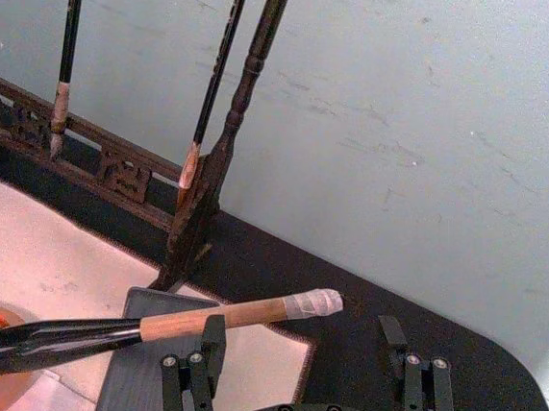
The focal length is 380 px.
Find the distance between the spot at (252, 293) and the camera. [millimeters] about 375 mm
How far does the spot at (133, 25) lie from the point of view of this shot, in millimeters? about 454 mm
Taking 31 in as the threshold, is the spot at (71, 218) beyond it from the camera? no
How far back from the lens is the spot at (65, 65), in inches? about 11.6 in
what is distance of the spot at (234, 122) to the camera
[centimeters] about 27.7 cm
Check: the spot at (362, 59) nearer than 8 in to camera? no
